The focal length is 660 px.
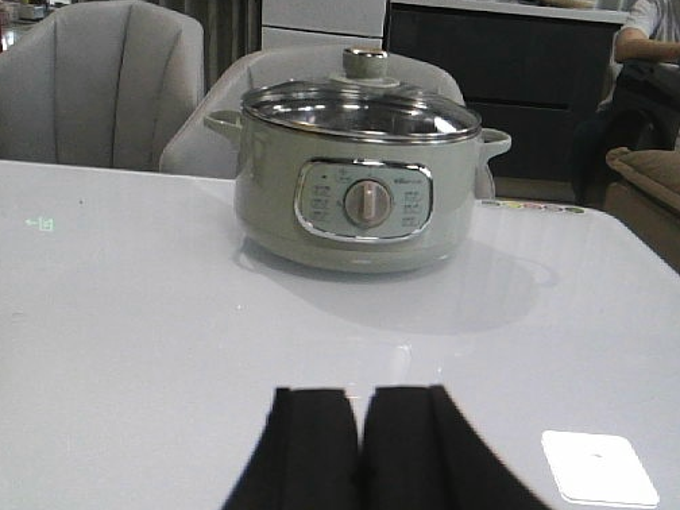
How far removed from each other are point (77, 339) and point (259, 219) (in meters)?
0.197

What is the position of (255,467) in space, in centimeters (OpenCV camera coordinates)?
(-1.2, 3.0, 9.5)

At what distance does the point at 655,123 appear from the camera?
6.362ft

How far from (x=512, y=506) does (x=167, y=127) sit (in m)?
1.398

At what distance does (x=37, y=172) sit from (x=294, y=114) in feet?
1.352

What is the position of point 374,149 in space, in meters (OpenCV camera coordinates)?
(0.029, -0.090, 0.561)

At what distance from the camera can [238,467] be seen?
1.258ft

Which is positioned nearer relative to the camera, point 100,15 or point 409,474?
point 409,474

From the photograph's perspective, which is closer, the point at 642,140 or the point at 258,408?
the point at 258,408

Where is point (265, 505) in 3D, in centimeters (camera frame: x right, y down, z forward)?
(-1.0, 3.2, 8.7)

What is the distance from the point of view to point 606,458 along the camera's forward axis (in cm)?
41.0

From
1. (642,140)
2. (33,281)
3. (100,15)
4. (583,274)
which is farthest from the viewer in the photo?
(642,140)

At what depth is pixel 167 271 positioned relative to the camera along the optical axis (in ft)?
2.013

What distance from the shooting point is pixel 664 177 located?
1.481m

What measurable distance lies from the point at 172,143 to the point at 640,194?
111.5 centimetres

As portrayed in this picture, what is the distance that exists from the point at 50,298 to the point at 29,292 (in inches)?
0.88

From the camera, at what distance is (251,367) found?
0.479 m

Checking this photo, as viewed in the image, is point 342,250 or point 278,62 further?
point 278,62

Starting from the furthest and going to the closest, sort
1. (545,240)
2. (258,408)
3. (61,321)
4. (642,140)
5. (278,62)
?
(642,140) → (278,62) → (545,240) → (61,321) → (258,408)

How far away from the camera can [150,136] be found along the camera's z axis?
144.9cm

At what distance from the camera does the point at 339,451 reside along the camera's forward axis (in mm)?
101

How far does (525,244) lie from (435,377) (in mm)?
321

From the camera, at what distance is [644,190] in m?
1.535
